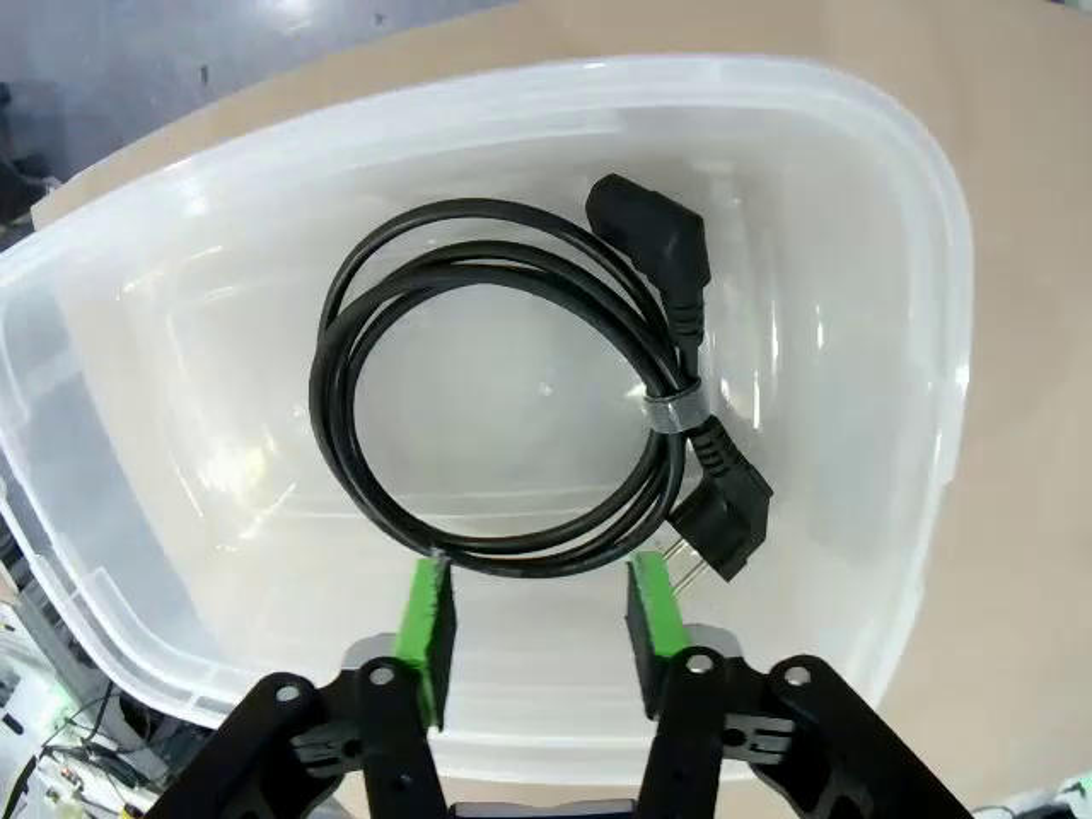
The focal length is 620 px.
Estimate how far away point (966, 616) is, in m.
0.28
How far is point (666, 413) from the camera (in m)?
0.21
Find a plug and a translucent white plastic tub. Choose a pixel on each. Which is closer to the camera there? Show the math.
Plug: at (719, 519), depth ≈ 22.4 cm
Translucent white plastic tub: at (183, 521), depth ≈ 29.3 cm
Comparison: 22.4 < 29.3
Closer: plug
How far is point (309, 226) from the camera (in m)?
0.22
